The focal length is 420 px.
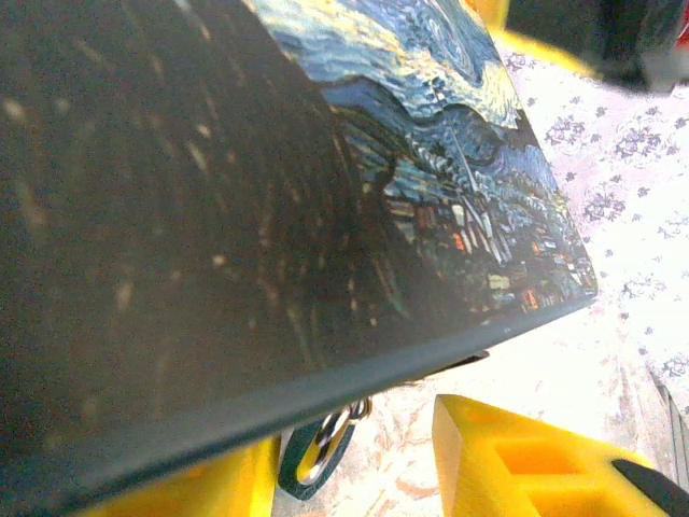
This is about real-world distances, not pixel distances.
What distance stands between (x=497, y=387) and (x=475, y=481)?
16.3 cm

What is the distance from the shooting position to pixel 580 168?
547mm

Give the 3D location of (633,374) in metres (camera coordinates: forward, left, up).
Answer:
(0.447, -0.311, -0.123)

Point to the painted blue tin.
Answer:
(431, 140)

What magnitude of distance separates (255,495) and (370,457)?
64 mm

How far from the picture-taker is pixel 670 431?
47.1cm

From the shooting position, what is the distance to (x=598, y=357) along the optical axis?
371 millimetres

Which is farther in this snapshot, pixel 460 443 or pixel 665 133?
pixel 665 133

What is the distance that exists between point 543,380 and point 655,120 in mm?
415

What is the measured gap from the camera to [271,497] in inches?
3.57

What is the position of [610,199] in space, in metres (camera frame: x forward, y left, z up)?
(0.535, -0.343, 0.075)

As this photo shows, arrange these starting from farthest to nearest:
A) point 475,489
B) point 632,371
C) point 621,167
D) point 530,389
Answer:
1. point 621,167
2. point 632,371
3. point 530,389
4. point 475,489

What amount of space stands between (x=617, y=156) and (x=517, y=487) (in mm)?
587

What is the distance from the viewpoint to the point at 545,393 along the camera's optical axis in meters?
0.254

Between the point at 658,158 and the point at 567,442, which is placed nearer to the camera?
the point at 567,442

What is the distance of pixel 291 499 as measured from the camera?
0.107 m

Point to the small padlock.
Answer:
(323,442)

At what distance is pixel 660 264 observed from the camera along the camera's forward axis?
20.40 inches

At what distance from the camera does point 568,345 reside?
32.6 cm
